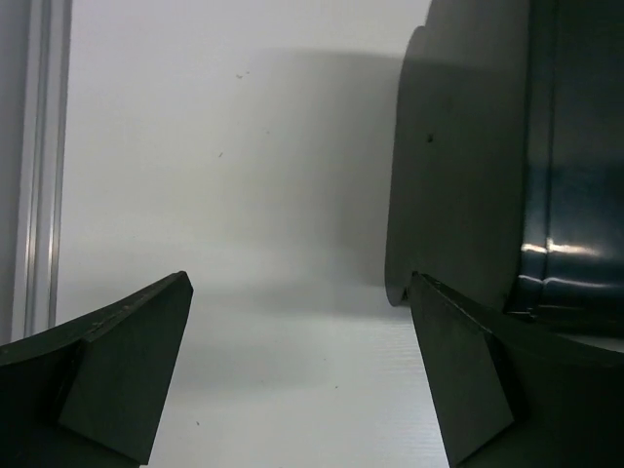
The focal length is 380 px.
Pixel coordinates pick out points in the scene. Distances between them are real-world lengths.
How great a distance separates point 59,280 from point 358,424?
252mm

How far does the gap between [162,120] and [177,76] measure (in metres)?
0.04

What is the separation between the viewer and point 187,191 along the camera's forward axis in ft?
0.97

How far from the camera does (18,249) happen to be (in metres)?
0.30

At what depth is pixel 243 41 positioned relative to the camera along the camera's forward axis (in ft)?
1.01

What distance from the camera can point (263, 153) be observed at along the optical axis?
11.85 inches

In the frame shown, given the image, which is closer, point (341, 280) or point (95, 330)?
point (95, 330)

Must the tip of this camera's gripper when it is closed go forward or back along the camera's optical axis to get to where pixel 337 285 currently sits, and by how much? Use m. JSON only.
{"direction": "forward", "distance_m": 0.145}

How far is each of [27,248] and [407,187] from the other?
0.29 meters

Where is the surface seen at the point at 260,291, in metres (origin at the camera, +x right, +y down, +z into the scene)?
(-0.042, 0.043, 0.292)

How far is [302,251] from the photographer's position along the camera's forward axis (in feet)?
0.97

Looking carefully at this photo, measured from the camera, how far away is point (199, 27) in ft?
1.01

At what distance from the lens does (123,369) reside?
98mm

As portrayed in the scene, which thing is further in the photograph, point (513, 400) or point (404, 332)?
point (404, 332)

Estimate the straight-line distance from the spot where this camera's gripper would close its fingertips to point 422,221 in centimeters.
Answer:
9.7

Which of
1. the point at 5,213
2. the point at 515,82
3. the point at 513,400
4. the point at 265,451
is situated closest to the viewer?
the point at 513,400

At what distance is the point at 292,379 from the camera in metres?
0.29

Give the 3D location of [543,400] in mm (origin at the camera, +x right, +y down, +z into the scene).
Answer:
(39, 28, 65)

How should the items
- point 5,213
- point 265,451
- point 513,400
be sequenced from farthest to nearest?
point 5,213 > point 265,451 > point 513,400

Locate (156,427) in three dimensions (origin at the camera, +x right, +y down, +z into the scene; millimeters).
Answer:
(-50, 61, 119)

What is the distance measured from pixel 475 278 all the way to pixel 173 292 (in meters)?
0.11

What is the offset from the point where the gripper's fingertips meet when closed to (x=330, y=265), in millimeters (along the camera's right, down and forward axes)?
(18, 6, 146)

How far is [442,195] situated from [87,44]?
0.30 m

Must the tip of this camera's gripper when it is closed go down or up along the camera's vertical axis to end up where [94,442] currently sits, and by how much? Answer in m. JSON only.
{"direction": "down", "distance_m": 0.028}

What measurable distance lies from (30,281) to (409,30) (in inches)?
14.22

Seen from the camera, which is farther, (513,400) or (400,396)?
(400,396)

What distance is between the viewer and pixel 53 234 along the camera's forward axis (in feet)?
0.96
